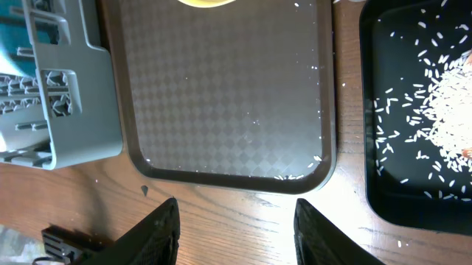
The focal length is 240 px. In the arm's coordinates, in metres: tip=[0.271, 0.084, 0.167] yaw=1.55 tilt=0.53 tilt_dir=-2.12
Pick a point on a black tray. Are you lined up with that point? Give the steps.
Black tray: at (400, 203)
Where the gripper would land: (311, 139)
Gap right in the picture ≈ 0.084 m
Gap up in the picture ≈ -0.050 m
Picture right, in the arm's axes = (cos(yaw), sin(yaw)) = (cos(1.55), sin(1.55)) = (0.021, 1.000)
Picture up, in the arm's axes = (-sin(yaw), cos(yaw)) = (-1.000, 0.021)
Move = gap right * picture right + gap up * picture up = 0.084 * (0.021, 1.000) + (-0.050) * (-1.000, 0.021) = (0.052, 0.083) m
Target = tip + move = (0.271, 0.084) + (0.052, 0.083) = (0.323, 0.167) m
Length of the move = sqrt(0.052^2 + 0.083^2) = 0.098 m
Lined up (within 0.02 m)? 0.098 >= 0.02, so no
